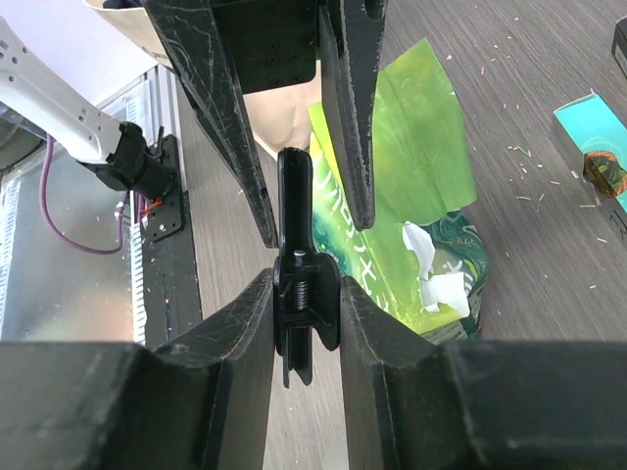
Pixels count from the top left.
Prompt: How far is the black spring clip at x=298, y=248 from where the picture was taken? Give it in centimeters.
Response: 14.0 centimeters.

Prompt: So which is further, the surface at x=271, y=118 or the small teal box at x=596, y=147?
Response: The surface at x=271, y=118.

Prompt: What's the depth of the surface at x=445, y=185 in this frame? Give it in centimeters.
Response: 26.7 centimeters.

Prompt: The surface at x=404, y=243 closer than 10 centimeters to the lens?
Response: No.

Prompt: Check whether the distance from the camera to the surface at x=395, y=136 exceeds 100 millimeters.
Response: Yes.

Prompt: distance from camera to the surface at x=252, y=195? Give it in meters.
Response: 0.143 meters.

